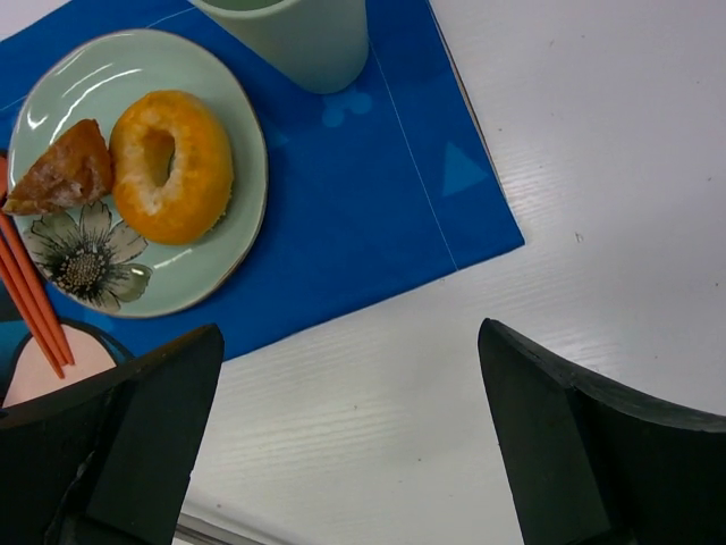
1. If the hand sits mid-frame, which side of it, right or left, has more room to spare because of the bagel?
right
2. Is the brown pastry closer to the image's right edge than to its left edge?
no
